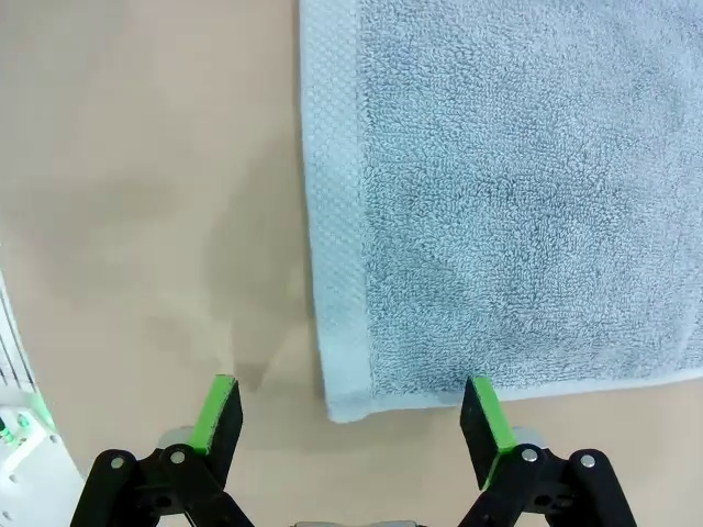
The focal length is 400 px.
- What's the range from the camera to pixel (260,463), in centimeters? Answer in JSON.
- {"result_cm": 16.4}
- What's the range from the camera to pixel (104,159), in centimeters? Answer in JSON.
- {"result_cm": 11.8}
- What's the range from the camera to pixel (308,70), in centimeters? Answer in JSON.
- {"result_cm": 10.9}
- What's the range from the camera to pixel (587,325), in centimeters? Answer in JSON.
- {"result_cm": 13.7}
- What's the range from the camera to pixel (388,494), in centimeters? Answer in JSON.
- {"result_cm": 17.0}
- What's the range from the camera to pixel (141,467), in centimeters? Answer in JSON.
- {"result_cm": 8.5}
